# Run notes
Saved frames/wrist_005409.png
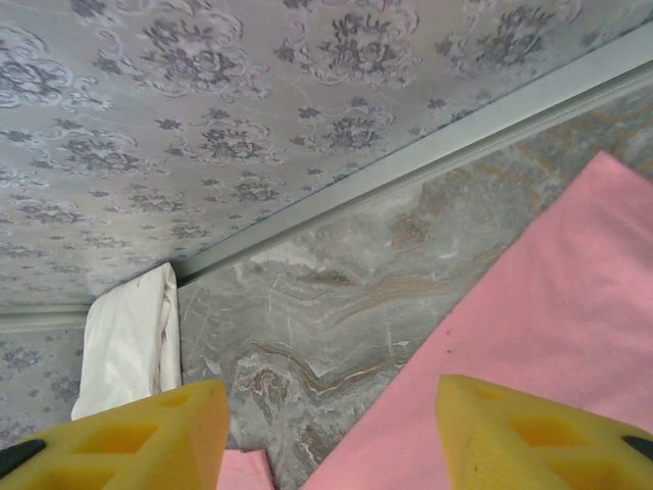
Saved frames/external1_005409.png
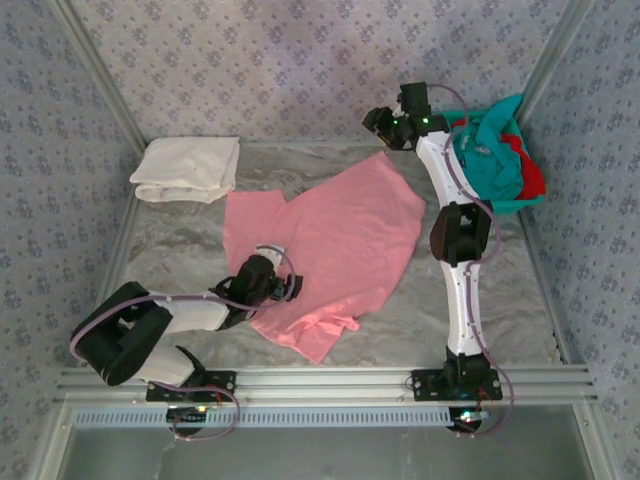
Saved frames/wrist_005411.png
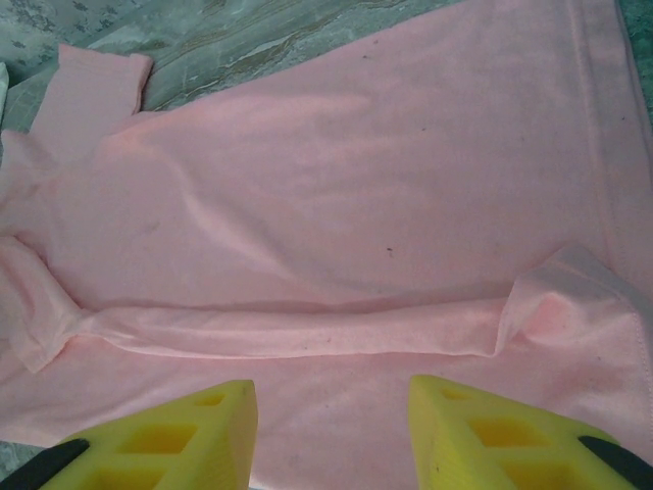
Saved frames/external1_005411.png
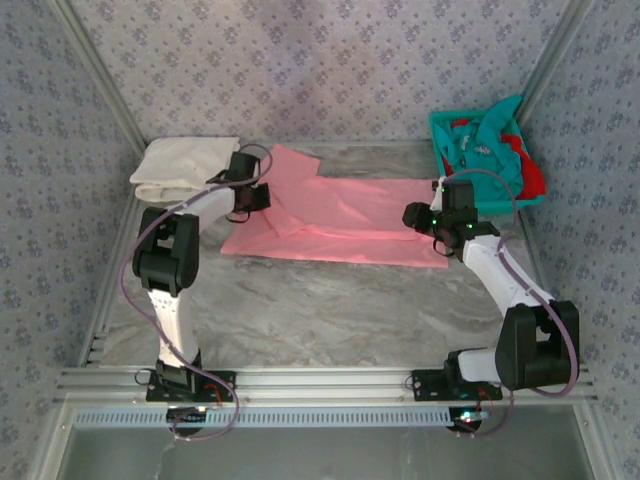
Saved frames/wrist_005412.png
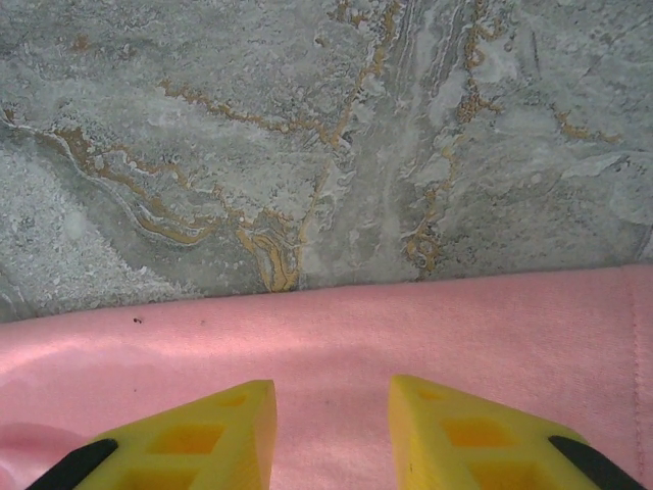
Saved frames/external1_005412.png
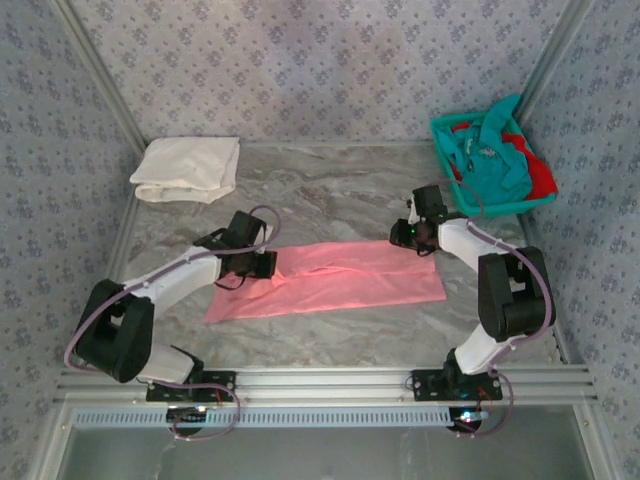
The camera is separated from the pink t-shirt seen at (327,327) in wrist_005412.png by 0.133 meters.
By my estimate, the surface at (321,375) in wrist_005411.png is 0.241 meters from the camera.
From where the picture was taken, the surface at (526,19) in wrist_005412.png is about 0.113 meters away.
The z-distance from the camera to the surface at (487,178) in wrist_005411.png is 0.227 meters.
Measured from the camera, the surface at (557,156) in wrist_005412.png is 0.113 meters away.
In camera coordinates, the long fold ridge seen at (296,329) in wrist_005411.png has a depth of 0.255 meters.
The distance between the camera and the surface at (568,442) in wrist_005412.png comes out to 0.061 meters.
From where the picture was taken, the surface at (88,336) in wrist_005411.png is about 0.336 meters away.
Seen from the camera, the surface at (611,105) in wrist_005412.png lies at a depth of 0.108 meters.
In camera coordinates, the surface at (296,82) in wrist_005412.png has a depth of 0.135 meters.
